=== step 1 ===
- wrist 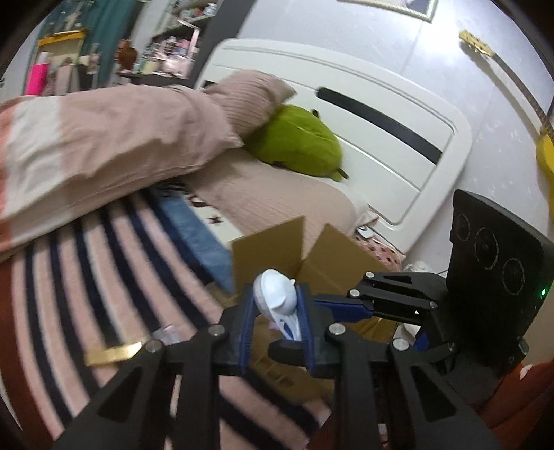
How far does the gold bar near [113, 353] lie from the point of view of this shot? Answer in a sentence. The gold bar near [113, 353] appears at a camera distance of 6.9 inches.
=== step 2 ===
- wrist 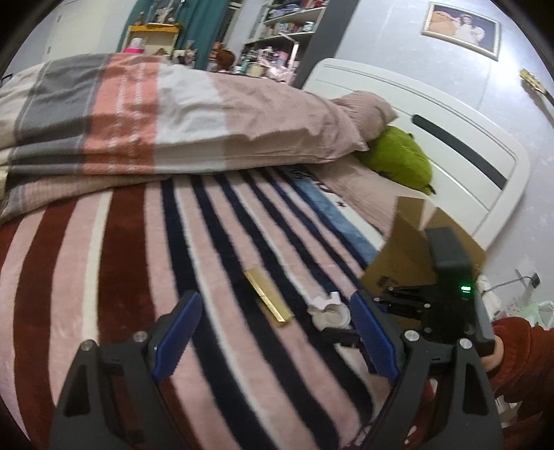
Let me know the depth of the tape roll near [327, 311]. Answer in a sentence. The tape roll near [327, 311] is at a depth of 9.3 inches.
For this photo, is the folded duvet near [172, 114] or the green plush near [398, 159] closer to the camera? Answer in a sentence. Weighing the folded duvet near [172, 114] against the green plush near [398, 159] for camera distance, the nearer is the folded duvet.
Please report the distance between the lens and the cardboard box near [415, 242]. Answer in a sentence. From the lens, the cardboard box near [415, 242] is about 9.9 inches away.
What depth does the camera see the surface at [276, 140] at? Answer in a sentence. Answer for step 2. The surface at [276, 140] appears at a camera distance of 19.8 inches.
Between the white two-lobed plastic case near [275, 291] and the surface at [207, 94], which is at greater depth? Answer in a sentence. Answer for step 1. Of the white two-lobed plastic case near [275, 291] and the surface at [207, 94], the more remote from the camera is the surface at [207, 94].
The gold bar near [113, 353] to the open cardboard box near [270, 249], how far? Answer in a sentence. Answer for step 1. The distance from the gold bar near [113, 353] to the open cardboard box near [270, 249] is 9.9 inches.
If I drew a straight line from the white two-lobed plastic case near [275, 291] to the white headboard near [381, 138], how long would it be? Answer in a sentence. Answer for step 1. The 3D distance between the white two-lobed plastic case near [275, 291] and the white headboard near [381, 138] comes to 28.8 inches.
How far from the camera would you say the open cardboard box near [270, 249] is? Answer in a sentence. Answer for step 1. The z-distance from the camera to the open cardboard box near [270, 249] is 10.3 inches.
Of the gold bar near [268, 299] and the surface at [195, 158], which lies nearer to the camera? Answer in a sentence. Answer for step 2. Of the gold bar near [268, 299] and the surface at [195, 158], the one in front from the camera's view is the gold bar near [268, 299].
